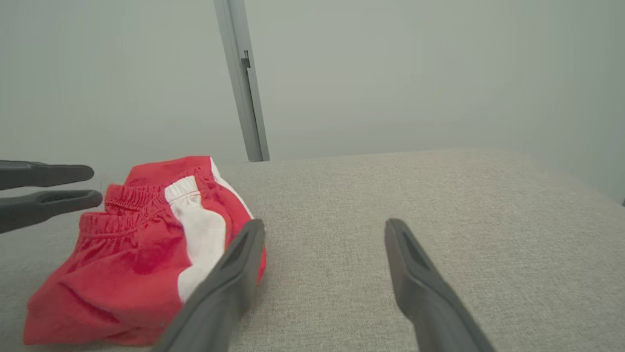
In this image, the depth of the garment at (132, 254) is roughly 190 millimeters.
In this image, the depth of the spot at (265, 185) is roughly 372 millimeters.
In this image, the depth of the spot at (144, 19) is roughly 652 millimeters.
